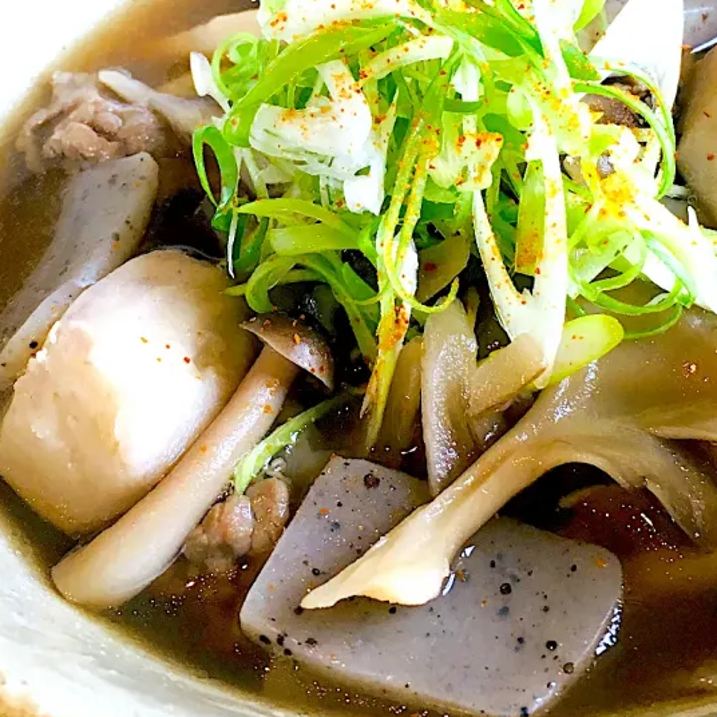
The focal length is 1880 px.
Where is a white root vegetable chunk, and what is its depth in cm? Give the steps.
Position in the image: (121, 389)
Opposite edges: (30, 503), (220, 270)
Size in pixels = √((220 − 30)² + (503 − 270)²) = 301 px
Actual size ≈ 3.8 cm
Depth = focal length × actual size ÷ size in pixels = 1880 × 3.8 ÷ 301 = 23.7 cm
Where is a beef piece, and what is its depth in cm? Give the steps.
Position in the image: (90, 127)
Opposite edges: (22, 127), (174, 133)
Size in pixels = √((174 − 22)² + (133 − 127)²) = 152 px
Actual size ≈ 2.3 cm
Depth = focal length × actual size ÷ size in pixels = 1880 × 2.3 ÷ 152 = 28.4 cm
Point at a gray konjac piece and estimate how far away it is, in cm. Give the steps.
Position in the image: (455, 636)
Opposite edges: (262, 571), (607, 638)
Size in pixels = √((607 − 262)² + (638 − 571)²) = 351 px
Actual size ≈ 4.2 cm
Depth = focal length × actual size ÷ size in pixels = 1880 × 4.2 ÷ 351 = 22.5 cm
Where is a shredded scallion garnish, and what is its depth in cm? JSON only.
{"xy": [456, 166], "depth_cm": 23.5}
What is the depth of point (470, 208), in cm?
23.9
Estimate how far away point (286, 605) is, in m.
0.225
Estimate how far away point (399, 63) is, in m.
0.236
